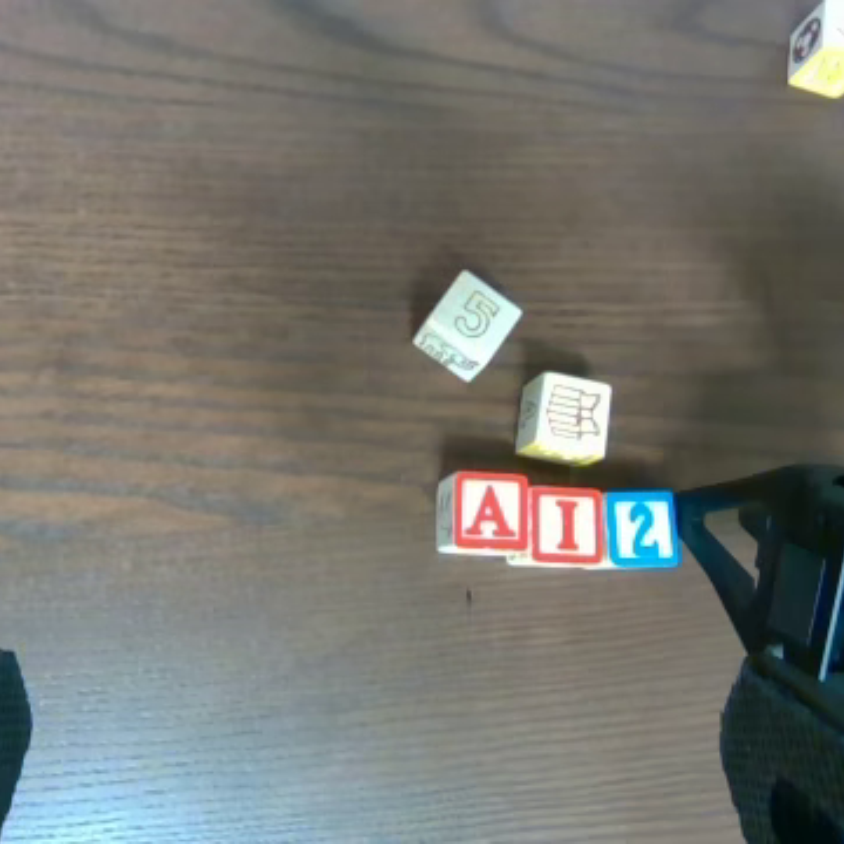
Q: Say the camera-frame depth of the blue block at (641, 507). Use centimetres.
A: 30.1 cm
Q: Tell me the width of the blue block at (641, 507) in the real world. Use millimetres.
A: 27 mm
